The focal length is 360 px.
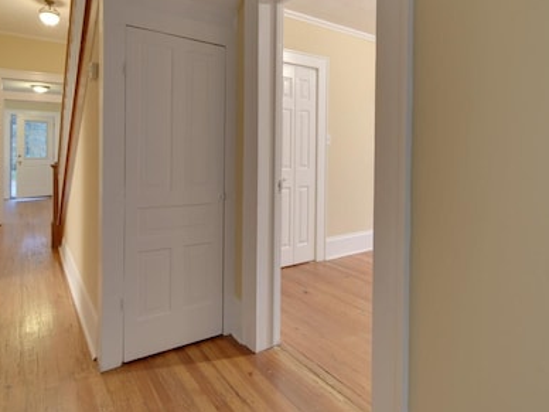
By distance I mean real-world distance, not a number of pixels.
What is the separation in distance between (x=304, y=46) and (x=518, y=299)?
3137 millimetres

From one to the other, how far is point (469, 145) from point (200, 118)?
1451mm

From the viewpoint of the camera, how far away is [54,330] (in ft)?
7.71

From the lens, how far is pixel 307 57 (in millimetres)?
3507

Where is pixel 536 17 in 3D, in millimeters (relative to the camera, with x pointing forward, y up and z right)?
(890, 493, 680)

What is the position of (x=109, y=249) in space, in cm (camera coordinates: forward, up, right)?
(186, -21, -86)

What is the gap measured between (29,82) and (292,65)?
449cm

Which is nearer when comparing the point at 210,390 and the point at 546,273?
the point at 546,273

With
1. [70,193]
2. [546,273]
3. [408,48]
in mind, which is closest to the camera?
[546,273]

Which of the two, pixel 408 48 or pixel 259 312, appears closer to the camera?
pixel 408 48

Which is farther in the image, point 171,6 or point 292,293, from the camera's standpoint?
point 292,293

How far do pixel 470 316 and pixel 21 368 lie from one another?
212cm

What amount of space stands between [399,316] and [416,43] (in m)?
0.94

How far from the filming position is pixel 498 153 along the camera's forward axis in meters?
1.02

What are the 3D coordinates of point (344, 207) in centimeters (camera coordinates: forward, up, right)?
(412, 2, 78)

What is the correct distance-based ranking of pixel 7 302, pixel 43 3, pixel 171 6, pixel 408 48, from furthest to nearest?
pixel 43 3 → pixel 7 302 → pixel 171 6 → pixel 408 48

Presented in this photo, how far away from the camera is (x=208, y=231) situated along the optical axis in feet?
7.19

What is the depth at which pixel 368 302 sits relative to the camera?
294 cm

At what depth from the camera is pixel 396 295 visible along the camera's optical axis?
51.9 inches

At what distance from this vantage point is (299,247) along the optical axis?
382cm

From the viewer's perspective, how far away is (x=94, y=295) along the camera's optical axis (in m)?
2.19

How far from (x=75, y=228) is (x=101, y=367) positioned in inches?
57.7

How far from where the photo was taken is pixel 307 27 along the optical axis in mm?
3483
